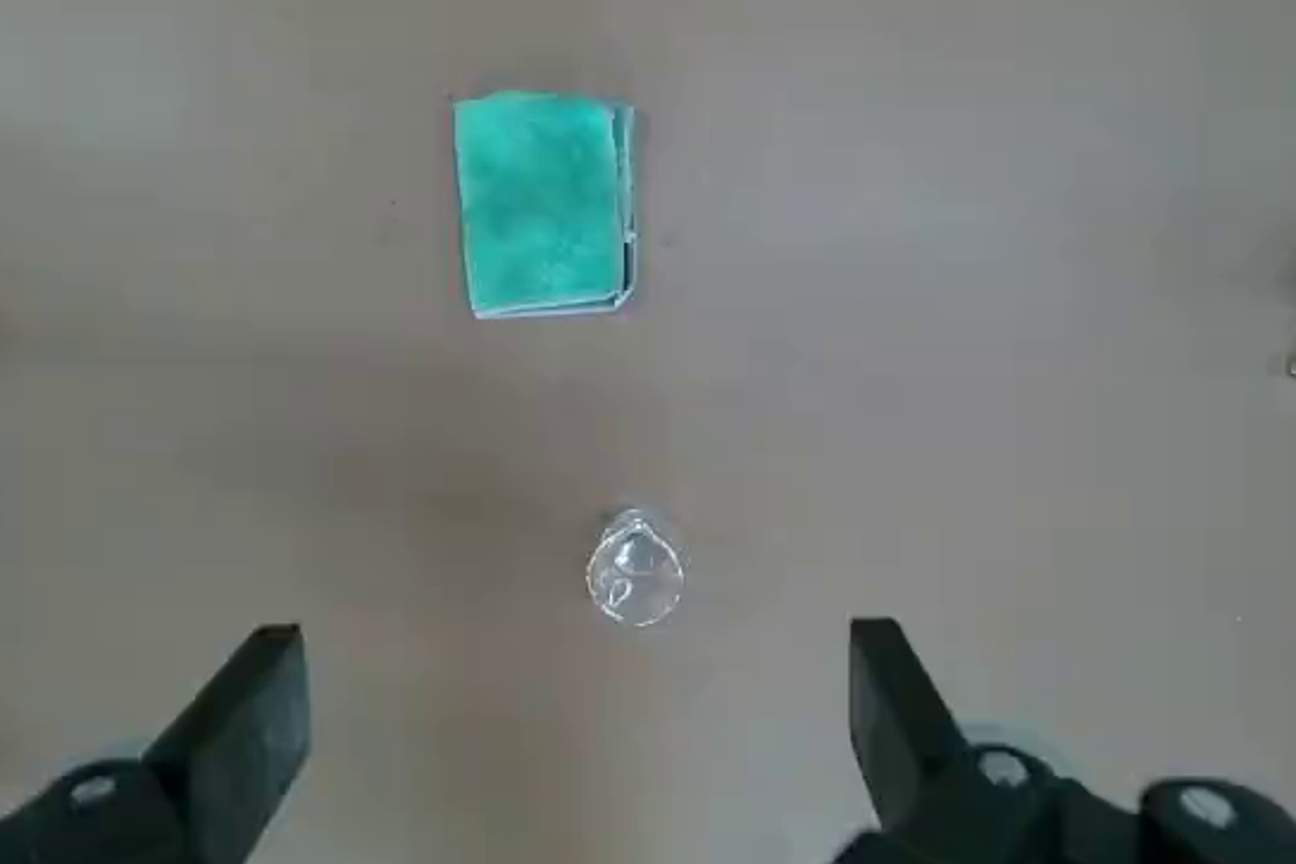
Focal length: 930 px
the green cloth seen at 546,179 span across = 11.4 centimeters
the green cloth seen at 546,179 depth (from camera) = 61.8 centimeters
